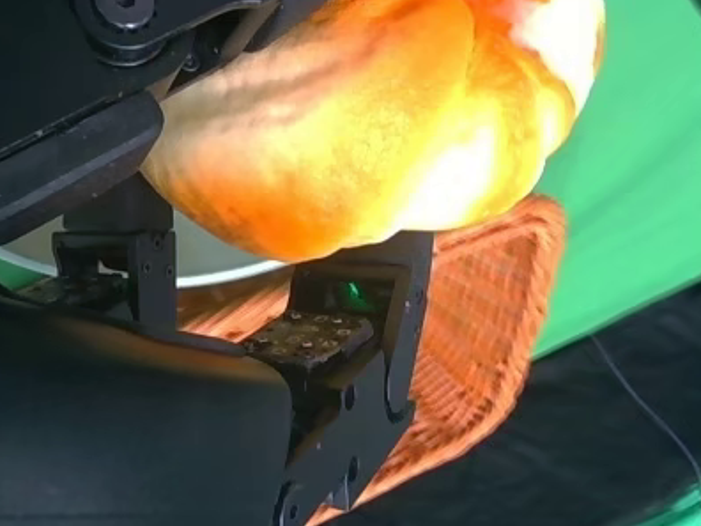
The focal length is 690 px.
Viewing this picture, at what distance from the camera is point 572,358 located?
938 mm

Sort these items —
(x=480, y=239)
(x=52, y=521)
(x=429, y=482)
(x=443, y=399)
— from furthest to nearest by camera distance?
(x=429, y=482), (x=443, y=399), (x=480, y=239), (x=52, y=521)

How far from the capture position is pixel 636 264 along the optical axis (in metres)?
0.564

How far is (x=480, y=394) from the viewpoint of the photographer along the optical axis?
0.408 meters

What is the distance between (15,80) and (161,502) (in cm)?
4.3

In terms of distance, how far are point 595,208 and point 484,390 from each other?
0.527ft

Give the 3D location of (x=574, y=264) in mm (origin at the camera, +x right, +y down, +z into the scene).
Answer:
(162, 1, 513)

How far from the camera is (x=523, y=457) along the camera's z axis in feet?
2.815

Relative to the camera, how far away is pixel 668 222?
0.549 meters

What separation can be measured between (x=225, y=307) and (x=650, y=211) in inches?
15.46

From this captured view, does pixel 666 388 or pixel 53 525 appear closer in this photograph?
pixel 53 525

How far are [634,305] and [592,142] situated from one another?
0.238 m

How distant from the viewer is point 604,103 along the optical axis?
1.341 feet

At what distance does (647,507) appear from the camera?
823mm

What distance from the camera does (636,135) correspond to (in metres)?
0.448

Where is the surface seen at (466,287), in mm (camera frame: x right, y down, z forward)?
(62, 13, 377)

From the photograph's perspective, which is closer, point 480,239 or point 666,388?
point 480,239

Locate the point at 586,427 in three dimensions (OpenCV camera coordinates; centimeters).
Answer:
(29.1, 20.3, 88.5)

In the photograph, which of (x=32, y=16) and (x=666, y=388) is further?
(x=666, y=388)

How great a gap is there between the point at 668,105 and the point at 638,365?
0.571 m

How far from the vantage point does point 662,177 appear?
49.9cm

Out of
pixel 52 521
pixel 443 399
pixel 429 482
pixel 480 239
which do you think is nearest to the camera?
pixel 52 521

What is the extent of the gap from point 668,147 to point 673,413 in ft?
1.721
